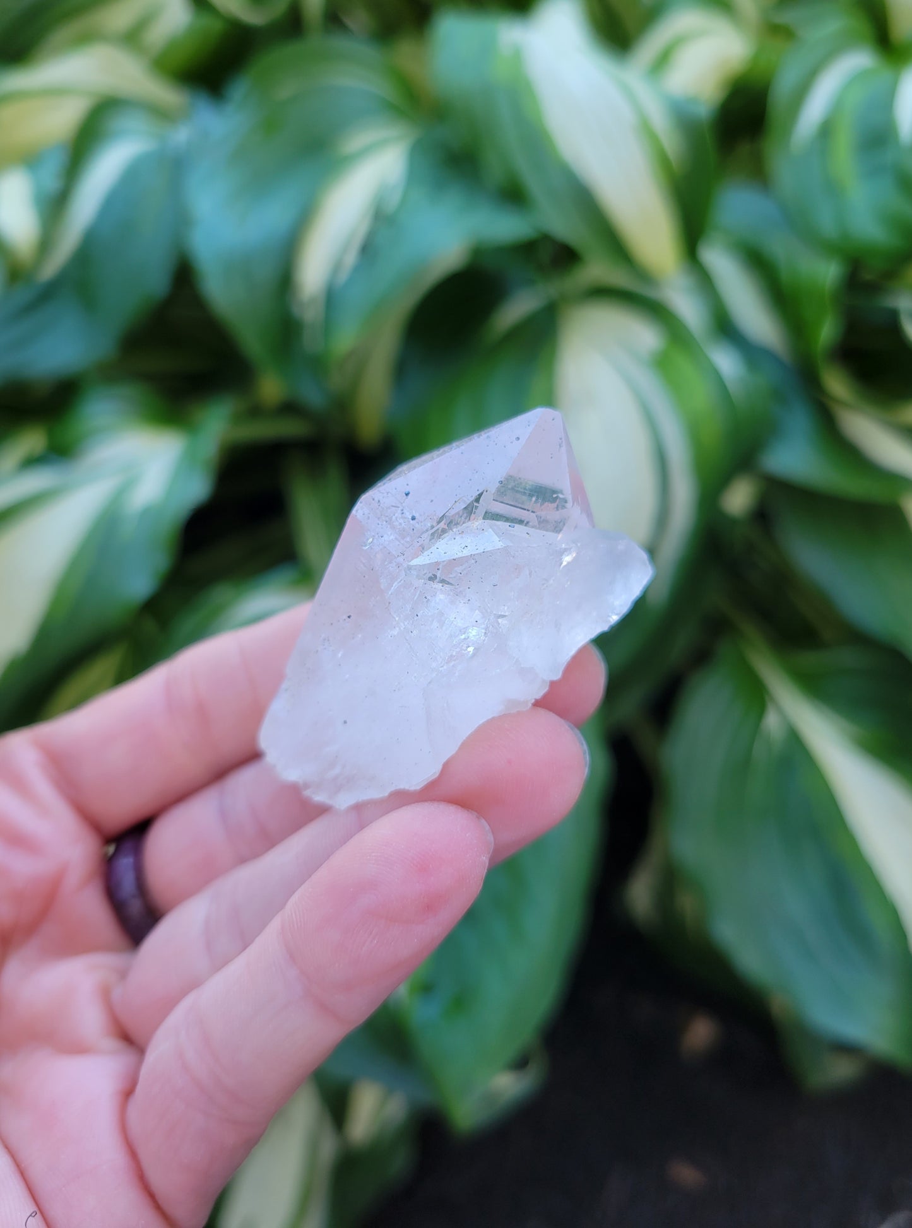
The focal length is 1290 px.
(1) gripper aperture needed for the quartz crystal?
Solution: 32 millimetres.
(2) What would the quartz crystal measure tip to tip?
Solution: 54 millimetres.
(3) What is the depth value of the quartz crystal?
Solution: 164 millimetres.
